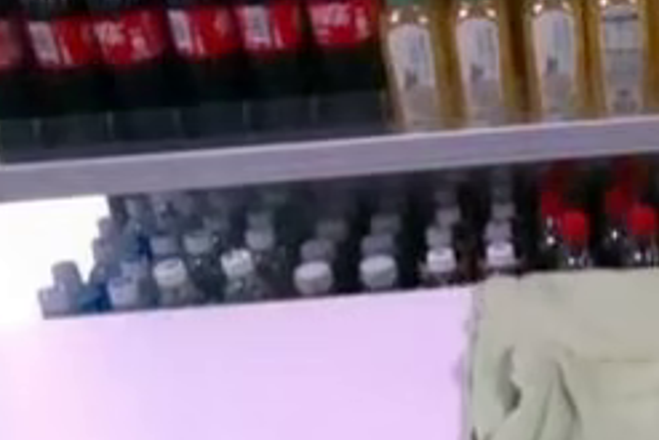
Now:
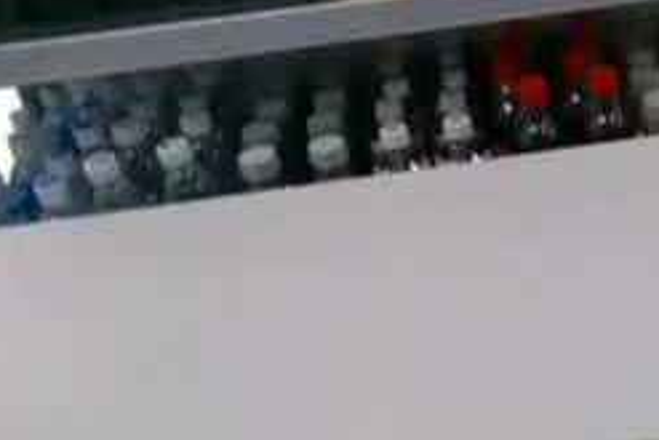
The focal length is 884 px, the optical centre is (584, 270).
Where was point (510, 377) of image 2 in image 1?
out of view
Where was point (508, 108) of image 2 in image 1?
[550, 240]
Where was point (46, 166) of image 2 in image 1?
[122, 269]
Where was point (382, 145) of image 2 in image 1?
[429, 267]
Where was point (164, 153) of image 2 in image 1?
[227, 263]
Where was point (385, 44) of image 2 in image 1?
[441, 175]
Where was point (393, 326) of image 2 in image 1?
[389, 419]
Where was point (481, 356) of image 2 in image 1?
out of view
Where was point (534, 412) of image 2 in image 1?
out of view
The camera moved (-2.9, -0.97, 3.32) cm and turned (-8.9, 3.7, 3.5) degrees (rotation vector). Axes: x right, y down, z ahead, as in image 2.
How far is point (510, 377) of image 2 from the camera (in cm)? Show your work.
Same point in image 1: out of view, so can't triangulate
Depth ≈ 27.8 cm
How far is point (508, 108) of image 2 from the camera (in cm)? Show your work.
Same point in image 1: (550, 240)
Lens distortion: small
Without the rotation = (550, 240) rotated by (8.9, -3.7, -3.5) degrees = (485, 104)
Parallax in x = 485 - 508 = -23 px
Pixels from centre = 485 - 584 = -99 px
Depth = (focal length · move right - pixels from centre · move ahead) / parallax = (884 · (-2.9) - (-99) · 3.32) / (-23) = (-2563.6 - (-328.68)) / (-23) = -2234.92 / (-23) = 97.2 cm
